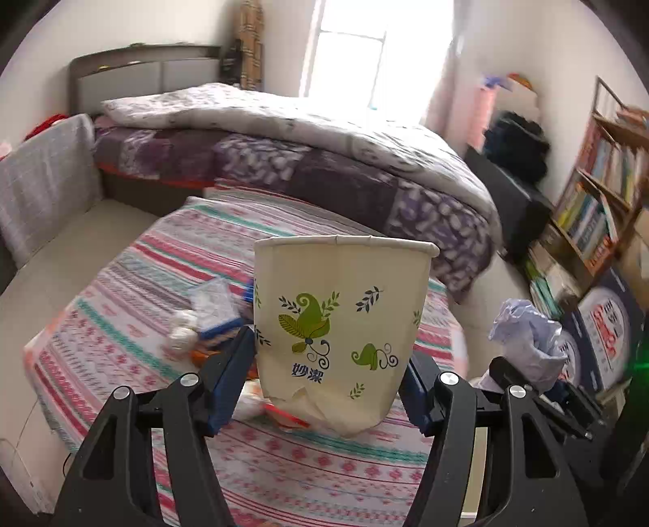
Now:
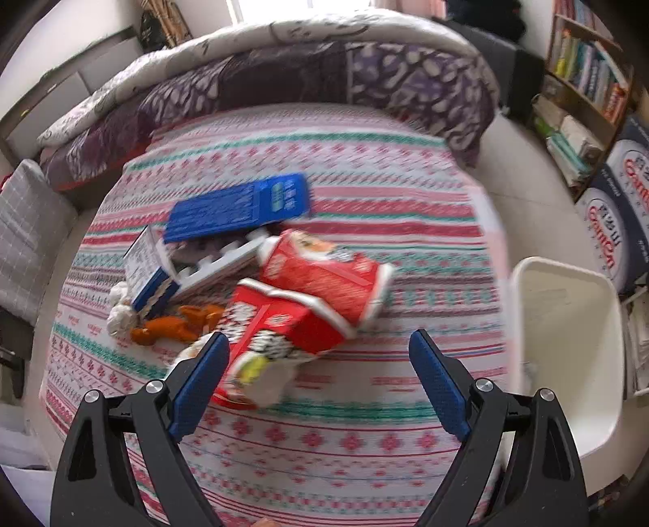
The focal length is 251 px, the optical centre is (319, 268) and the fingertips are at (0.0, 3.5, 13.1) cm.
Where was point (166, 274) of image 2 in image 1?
[241, 324]
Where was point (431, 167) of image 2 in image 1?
[430, 306]
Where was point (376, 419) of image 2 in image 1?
[366, 454]
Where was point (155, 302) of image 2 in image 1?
[223, 339]
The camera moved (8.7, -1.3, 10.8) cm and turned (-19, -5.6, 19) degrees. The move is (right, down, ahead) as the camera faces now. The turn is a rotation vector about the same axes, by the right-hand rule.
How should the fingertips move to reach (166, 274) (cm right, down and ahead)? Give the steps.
Match in image 1: (241, 324)
Lens distortion: too large to triangulate
Estimated depth ≈ 20.1 cm
Right of the camera ≈ -14.2 cm
Down from the camera ≈ 0.5 cm
From the fingertips = (right, down, depth) - fingertips = (-14.2, 0.5, 20.1) - (0.0, 3.5, 13.1) = (-14.2, -3.0, 7.0) cm
Between the fingers? no
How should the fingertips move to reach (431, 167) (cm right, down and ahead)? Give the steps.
Match in image 1: (430, 306)
Lens distortion: large, but it has little effect on this depth
Without the rotation = (430, 306) rotated by (19, 5.6, -19) degrees = (457, 177)
Parallax in x = 457 - 431 = 26 px
Pixels from centre = 457 - 319 = 138 px
Depth = (focal length × move right - pixels from centre × move ahead) / parallax = (251 × 8.7 - 138 × 10.8) / 26 = (2183.7 - 1490.4) / 26 = 693.3 / 26 = 26.7 cm
Right of the camera ≈ 13.7 cm
Down from the camera ≈ -12.4 cm
From the fingertips = (right, down, depth) - fingertips = (13.7, -12.4, 26.7) - (0.0, 3.5, 13.1) = (13.7, -15.9, 13.6) cm
Between the fingers? no
